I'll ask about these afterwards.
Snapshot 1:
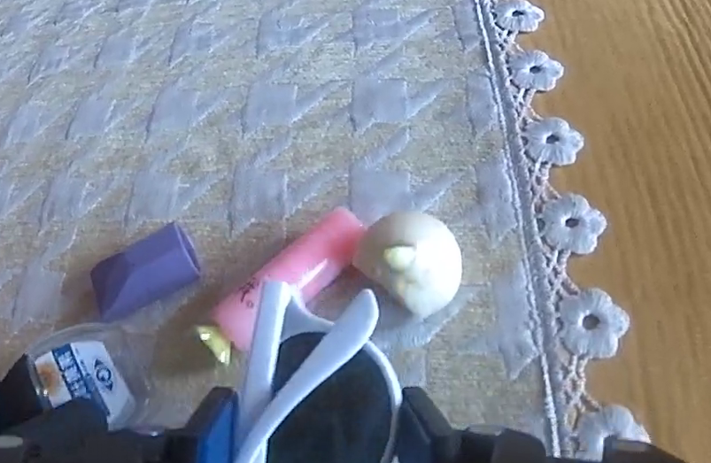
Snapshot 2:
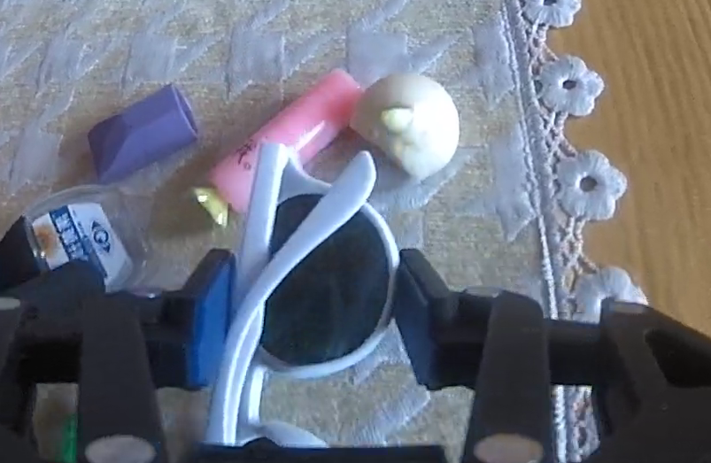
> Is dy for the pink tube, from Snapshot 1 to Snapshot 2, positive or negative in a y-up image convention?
Positive
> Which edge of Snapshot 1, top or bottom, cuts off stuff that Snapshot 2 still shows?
Bottom
